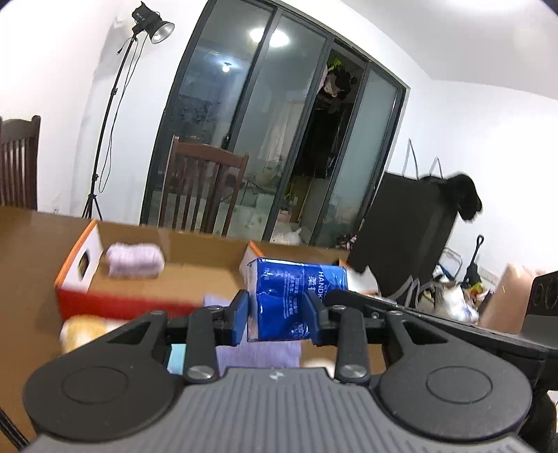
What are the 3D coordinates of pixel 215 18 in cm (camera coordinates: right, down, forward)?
(-48.8, -167.6, 147.9)

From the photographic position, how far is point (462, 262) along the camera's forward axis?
6.880 feet

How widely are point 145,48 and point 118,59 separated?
209mm

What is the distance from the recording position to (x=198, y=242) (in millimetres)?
494

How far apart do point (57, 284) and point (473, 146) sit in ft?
10.102

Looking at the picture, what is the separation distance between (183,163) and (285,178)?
121.6 cm

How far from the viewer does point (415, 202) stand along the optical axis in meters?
0.597

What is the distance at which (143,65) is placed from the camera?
1344 millimetres

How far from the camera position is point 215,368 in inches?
2.49

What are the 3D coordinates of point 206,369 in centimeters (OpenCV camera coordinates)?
(-1.9, 3.7, 6.2)

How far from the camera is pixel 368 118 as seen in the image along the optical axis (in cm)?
240.3

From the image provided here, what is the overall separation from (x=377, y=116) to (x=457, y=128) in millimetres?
948

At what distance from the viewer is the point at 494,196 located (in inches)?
72.74

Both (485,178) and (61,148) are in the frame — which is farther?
(485,178)

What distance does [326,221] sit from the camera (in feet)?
8.856

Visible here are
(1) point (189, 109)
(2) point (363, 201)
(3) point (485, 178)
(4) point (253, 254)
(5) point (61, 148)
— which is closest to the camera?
(4) point (253, 254)

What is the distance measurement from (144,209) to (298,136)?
56.35 inches

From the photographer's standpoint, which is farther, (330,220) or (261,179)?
(330,220)

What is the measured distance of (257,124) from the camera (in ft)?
6.623

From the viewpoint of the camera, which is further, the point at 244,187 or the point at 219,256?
the point at 244,187

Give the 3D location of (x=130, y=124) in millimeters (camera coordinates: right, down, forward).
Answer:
(-1013, -748, 1478)

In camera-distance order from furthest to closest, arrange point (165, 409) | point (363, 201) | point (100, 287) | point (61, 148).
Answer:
1. point (363, 201)
2. point (61, 148)
3. point (100, 287)
4. point (165, 409)

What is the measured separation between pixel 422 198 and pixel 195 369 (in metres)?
0.652
